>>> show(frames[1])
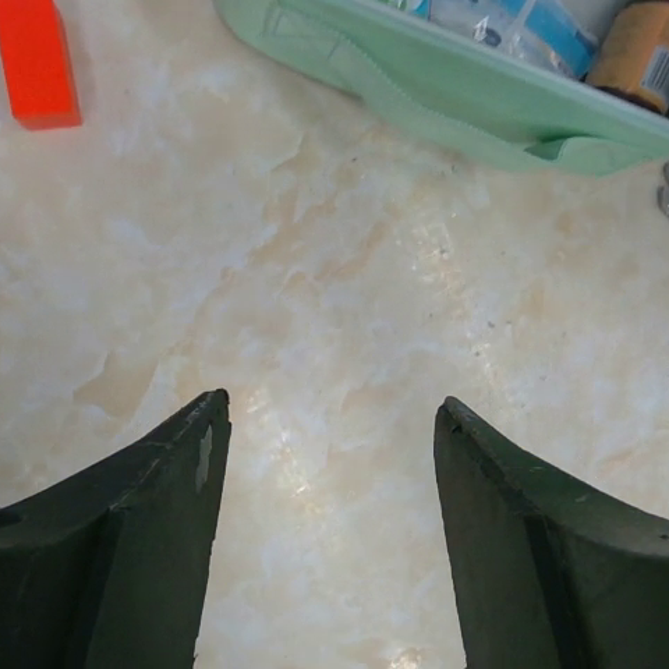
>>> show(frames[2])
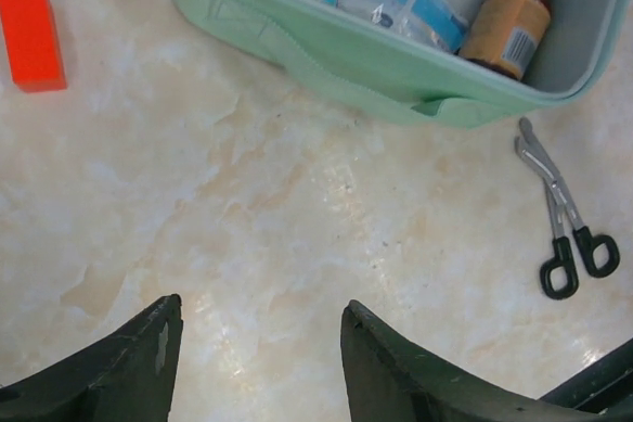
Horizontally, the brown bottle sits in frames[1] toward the right.
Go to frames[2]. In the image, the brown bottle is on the right.
